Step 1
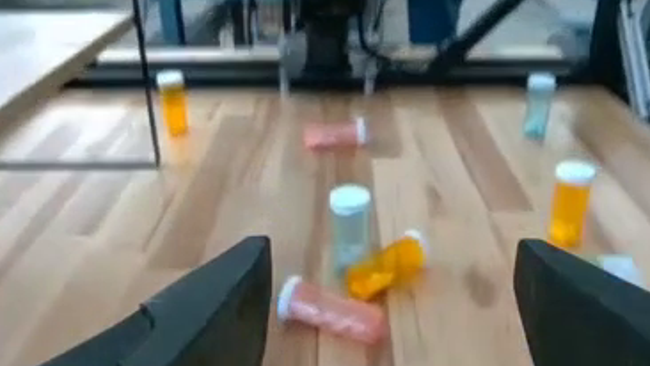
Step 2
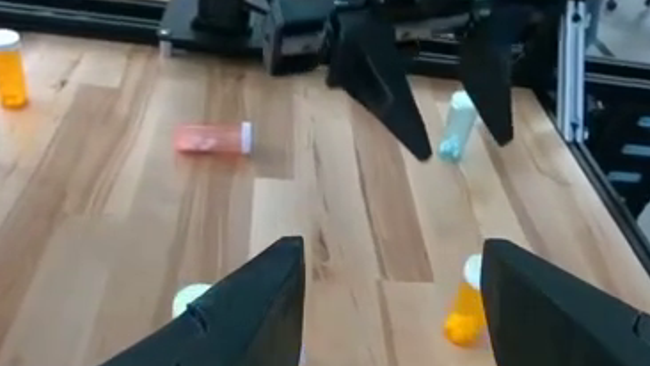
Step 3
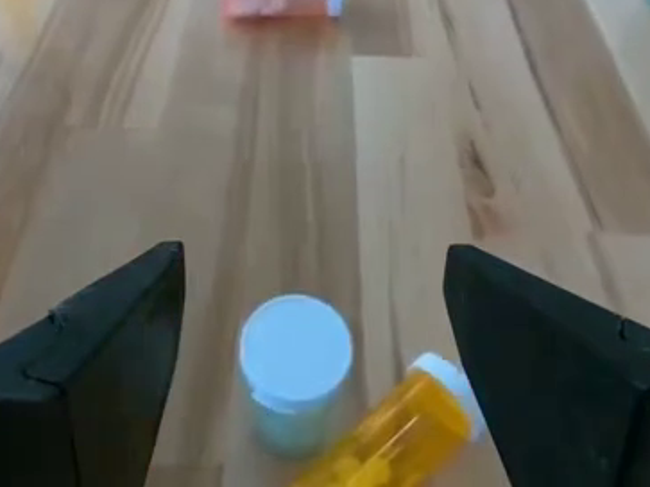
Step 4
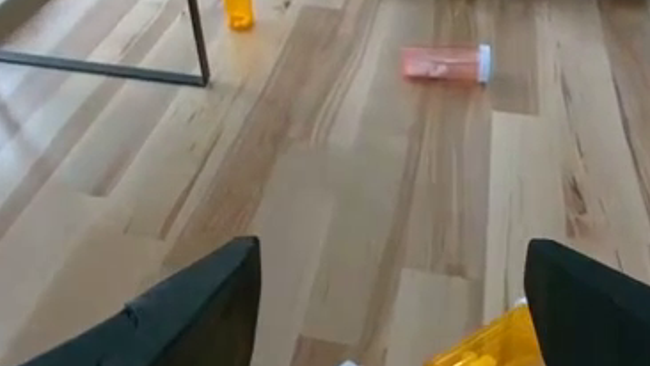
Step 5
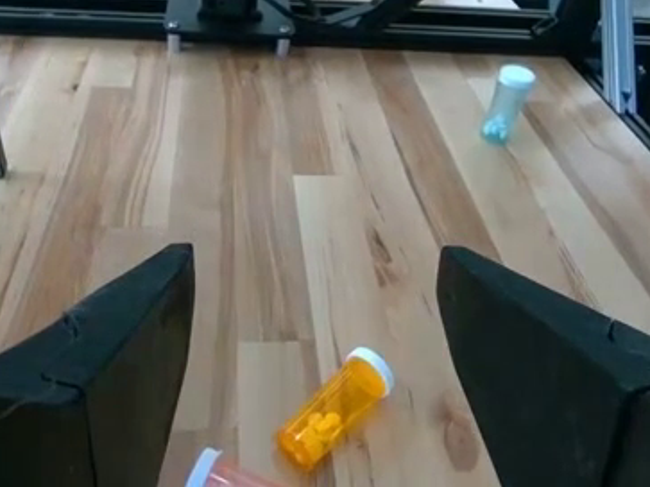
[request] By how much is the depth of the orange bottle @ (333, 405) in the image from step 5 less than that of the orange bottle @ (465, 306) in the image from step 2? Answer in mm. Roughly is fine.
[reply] 83 mm
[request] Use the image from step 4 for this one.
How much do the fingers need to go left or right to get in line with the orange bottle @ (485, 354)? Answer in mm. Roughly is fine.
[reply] right 51 mm
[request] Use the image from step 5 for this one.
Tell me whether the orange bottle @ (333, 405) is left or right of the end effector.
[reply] right
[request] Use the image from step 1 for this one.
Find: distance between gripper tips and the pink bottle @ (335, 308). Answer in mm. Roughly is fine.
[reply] 257 mm
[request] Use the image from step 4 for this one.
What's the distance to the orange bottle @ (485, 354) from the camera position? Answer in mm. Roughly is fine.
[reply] 262 mm
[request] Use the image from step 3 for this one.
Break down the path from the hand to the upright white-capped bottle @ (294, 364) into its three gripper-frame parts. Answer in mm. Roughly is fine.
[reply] left 5 mm / down 33 mm / forward 15 mm
